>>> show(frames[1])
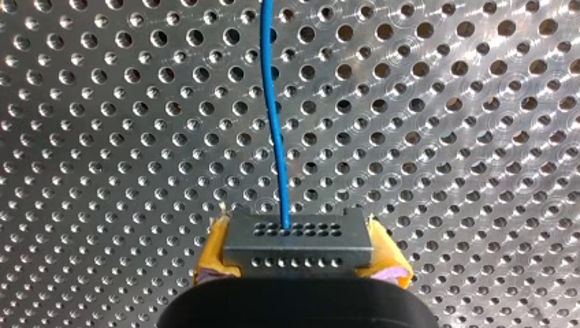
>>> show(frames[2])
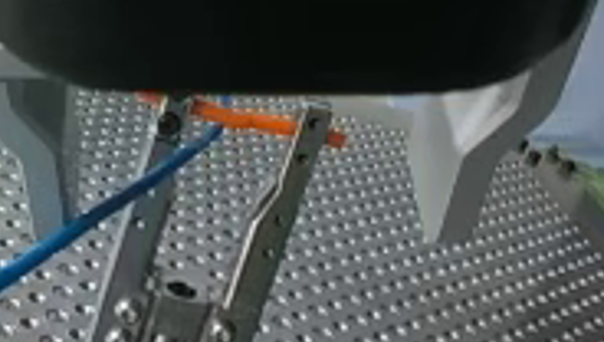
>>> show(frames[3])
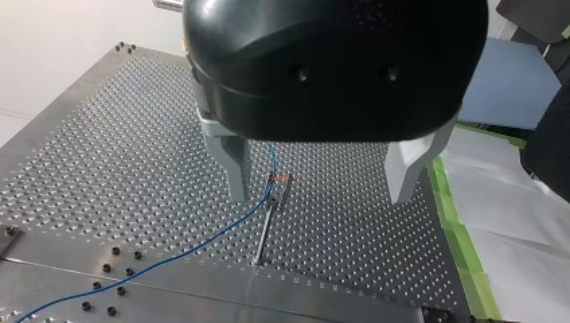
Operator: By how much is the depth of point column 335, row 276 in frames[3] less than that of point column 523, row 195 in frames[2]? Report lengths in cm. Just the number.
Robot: 12.7
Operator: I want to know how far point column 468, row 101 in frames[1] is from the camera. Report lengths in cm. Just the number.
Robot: 22.8
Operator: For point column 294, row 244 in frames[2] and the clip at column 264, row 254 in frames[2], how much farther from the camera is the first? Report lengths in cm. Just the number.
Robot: 34.7
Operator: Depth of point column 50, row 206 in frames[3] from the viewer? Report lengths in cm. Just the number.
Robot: 60.7
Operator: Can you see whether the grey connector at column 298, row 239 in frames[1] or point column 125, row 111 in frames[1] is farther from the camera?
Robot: point column 125, row 111 in frames[1]
